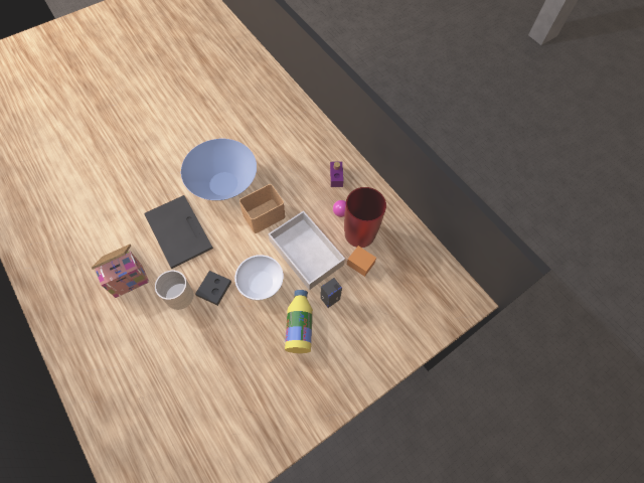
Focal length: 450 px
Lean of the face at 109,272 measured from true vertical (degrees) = 90 degrees
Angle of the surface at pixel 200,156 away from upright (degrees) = 37 degrees
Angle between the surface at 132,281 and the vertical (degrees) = 0 degrees
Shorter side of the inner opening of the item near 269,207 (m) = 0.063 metres
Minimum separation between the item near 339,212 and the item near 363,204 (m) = 0.014 metres
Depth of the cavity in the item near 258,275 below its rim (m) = 0.034 metres
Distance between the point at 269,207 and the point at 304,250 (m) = 0.150 metres
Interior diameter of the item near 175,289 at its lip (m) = 0.062 metres
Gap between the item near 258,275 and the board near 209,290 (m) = 0.019 metres
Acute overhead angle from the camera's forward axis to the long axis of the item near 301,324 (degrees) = 1 degree
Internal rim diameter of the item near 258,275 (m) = 0.103 metres
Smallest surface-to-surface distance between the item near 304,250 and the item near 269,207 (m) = 0.029 metres
